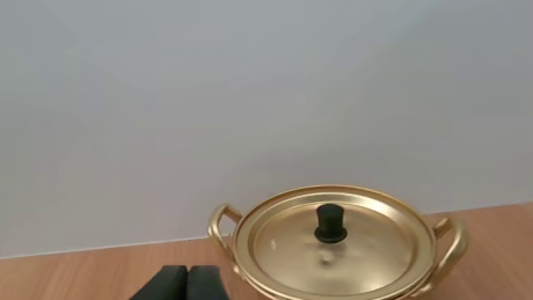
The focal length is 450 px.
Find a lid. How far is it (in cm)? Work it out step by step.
Pixel: (316, 247)
Opposite edges: (234, 246), (433, 246)
Size in pixels = 433 - 234 = 199 px
Physical size ≈ 15.0 cm
Depth = focal length · physical size / size in pixels = 450 · 15.0 / 199 = 33.9 cm
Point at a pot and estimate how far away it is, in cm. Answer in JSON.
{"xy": [337, 258], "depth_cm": 33.0}
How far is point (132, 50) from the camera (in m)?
0.43
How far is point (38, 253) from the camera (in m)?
0.53
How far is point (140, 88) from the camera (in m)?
0.45
